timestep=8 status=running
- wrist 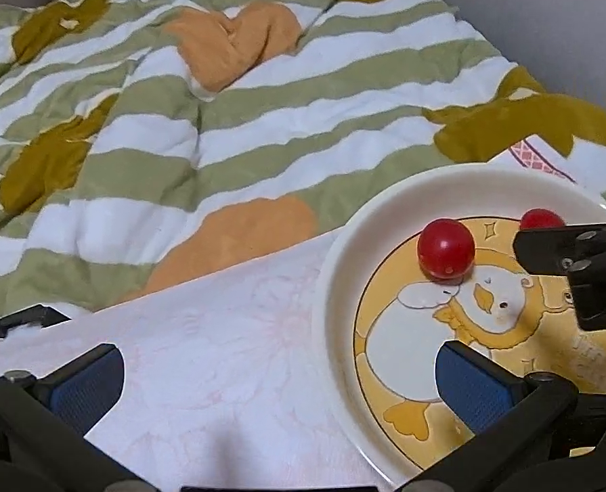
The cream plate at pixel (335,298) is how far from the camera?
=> 236 millimetres.
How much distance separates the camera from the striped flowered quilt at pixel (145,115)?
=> 599 millimetres.
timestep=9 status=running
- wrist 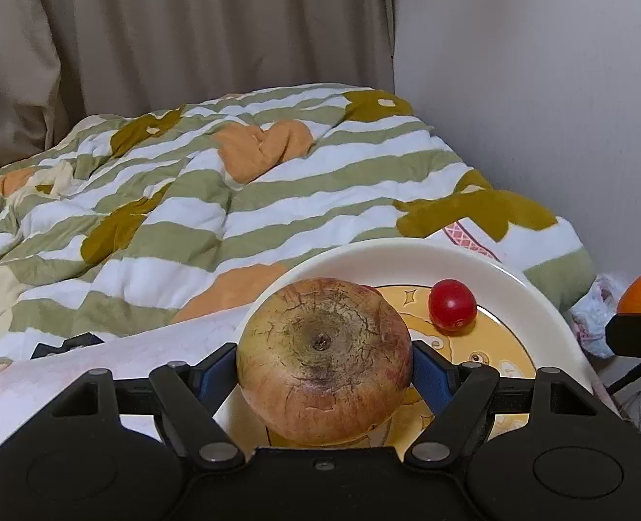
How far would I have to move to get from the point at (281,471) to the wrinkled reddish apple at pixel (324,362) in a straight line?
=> 63 millimetres.
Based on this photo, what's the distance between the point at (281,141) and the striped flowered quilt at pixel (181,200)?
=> 271 millimetres.
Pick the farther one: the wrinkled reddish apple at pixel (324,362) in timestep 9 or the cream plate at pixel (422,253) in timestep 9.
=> The cream plate.
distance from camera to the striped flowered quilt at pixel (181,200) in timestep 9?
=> 574 millimetres.
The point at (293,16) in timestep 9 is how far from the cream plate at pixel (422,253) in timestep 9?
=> 1150 millimetres.
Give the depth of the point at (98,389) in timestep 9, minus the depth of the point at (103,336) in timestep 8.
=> -191 millimetres.
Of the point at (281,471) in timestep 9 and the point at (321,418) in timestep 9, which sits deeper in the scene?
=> The point at (321,418) in timestep 9.
